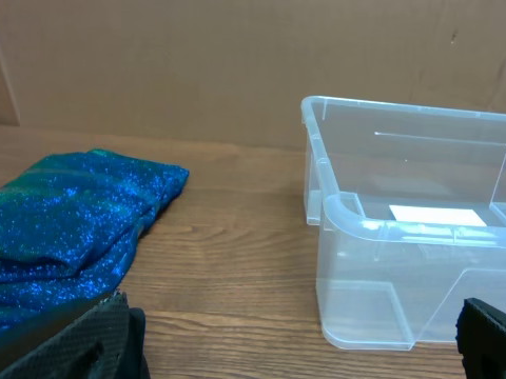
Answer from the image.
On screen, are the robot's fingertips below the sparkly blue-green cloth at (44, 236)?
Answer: yes
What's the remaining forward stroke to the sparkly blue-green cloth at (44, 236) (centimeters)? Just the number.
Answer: 16.8
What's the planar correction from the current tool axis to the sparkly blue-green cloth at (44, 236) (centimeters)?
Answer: left: 20.8; down: 8.8
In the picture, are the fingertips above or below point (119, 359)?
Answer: above
